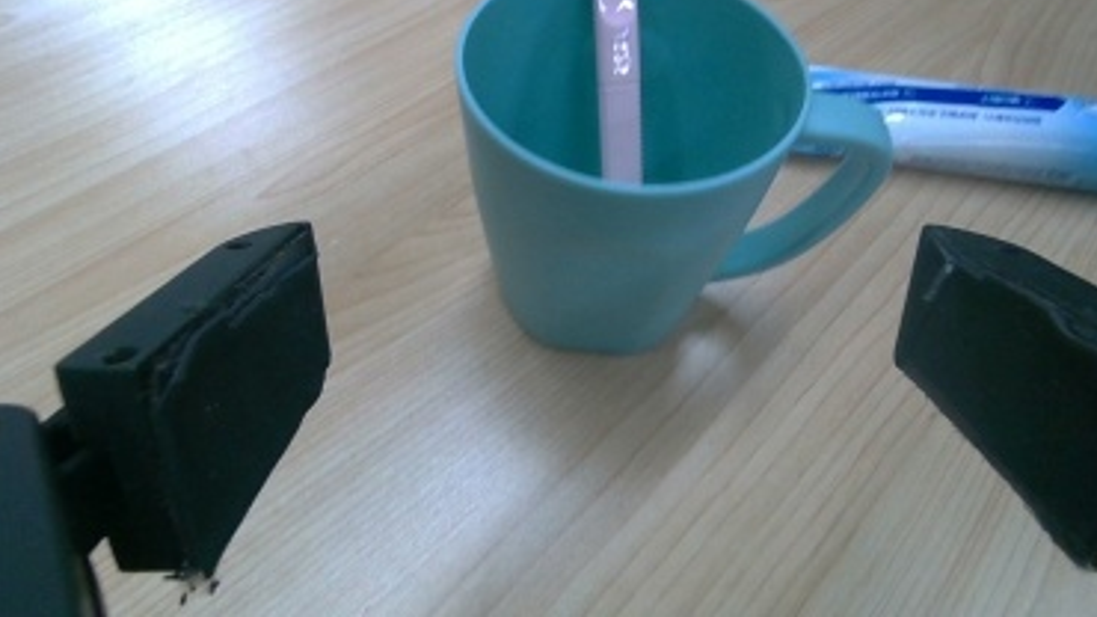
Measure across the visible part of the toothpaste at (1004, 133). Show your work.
Real span ≈ 3.6 cm
Opposite edges: (1000, 175), (1010, 89)
Span in pixels = sqrt((1010 - 1000)^2 + (175 - 89)^2) = 87 px
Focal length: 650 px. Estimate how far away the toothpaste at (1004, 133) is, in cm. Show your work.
Distance from the camera = focal length * real span / span in pixels = 650 * 3.6 / 87 = 26.9 cm
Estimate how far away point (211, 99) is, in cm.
27.8
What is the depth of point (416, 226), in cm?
24.8
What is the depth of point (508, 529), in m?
0.190
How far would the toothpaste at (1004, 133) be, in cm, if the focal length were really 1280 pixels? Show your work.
Distance from the camera = focal length * real span / span in pixels = 1280 * 3.6 / 87 = 53.0 cm
